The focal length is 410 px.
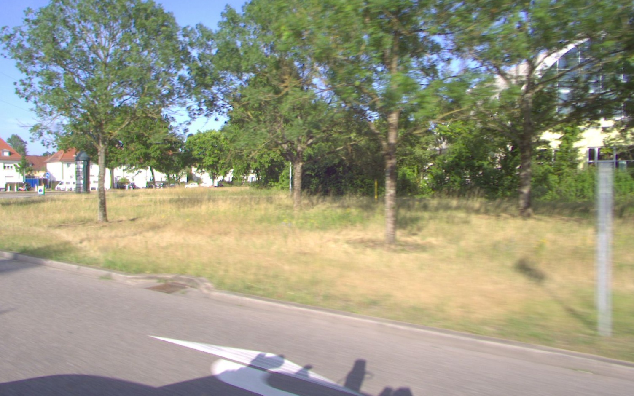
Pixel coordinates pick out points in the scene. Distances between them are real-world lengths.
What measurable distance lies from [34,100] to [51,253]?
11925mm

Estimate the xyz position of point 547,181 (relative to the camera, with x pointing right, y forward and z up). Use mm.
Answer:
(14111, 25552, 966)

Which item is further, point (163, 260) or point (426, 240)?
point (426, 240)

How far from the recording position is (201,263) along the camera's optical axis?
7.49m

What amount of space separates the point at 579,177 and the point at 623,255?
19372mm

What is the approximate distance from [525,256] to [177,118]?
1457 centimetres

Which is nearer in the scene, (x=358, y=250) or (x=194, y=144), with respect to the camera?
(x=358, y=250)

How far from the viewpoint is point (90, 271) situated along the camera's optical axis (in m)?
7.44

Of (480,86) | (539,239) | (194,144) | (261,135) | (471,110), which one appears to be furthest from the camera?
(194,144)

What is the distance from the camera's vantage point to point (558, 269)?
752 cm

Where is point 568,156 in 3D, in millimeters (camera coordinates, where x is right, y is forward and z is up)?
(15183, 25197, 2414)

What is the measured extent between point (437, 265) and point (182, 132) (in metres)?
13.7

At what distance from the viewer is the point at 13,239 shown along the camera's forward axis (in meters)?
10.9

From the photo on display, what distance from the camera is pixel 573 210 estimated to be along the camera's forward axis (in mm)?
16307

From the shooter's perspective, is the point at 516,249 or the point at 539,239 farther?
the point at 539,239

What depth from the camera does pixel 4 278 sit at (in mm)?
6920

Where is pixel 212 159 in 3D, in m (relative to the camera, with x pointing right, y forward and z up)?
(-15.33, 60.46, 5.37)

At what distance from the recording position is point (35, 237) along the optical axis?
10.9 meters

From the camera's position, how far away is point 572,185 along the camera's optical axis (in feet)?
80.7

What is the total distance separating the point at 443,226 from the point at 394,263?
182 inches

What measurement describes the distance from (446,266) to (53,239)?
32.5 ft

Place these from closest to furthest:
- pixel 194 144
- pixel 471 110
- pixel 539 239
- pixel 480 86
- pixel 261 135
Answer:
1. pixel 480 86
2. pixel 471 110
3. pixel 539 239
4. pixel 261 135
5. pixel 194 144

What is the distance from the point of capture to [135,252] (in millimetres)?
9038
